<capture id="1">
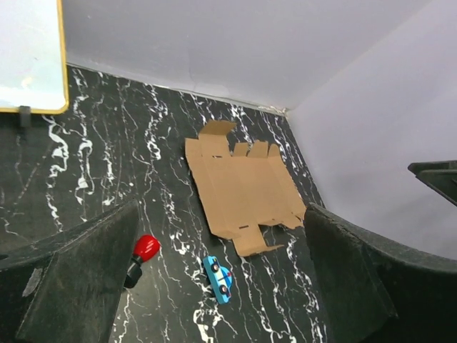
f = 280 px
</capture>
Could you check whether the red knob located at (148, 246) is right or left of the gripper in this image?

Left

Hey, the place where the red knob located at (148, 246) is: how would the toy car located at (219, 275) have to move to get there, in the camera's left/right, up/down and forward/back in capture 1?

107mm left, 68mm up, 65mm back

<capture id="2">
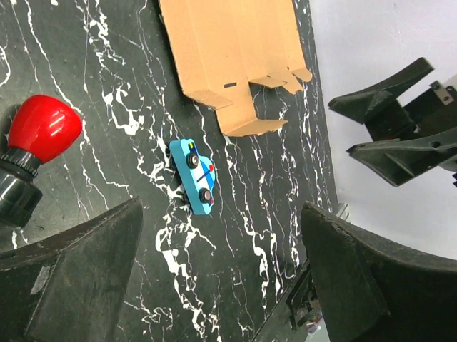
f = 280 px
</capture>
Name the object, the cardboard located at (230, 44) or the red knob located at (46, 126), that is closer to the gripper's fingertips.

The red knob

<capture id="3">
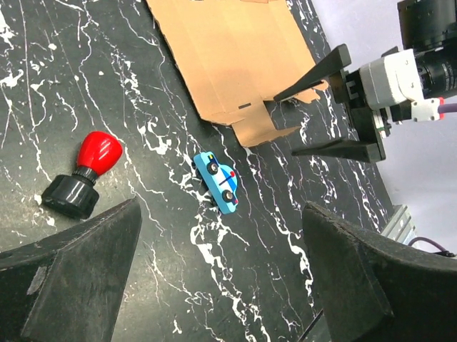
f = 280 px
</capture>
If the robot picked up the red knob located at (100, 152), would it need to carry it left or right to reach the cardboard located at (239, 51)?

Right

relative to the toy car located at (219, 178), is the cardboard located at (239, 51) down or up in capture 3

Up

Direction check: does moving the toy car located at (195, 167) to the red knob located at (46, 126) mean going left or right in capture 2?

Left

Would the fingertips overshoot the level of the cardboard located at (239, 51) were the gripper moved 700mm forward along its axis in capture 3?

Yep

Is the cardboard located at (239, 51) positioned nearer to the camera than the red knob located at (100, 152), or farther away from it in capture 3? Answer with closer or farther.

Farther

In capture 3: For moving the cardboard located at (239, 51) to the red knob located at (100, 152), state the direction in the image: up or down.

Down

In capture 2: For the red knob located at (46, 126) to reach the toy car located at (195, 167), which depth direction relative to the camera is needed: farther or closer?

Farther

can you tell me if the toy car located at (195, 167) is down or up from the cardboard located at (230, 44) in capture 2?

Down

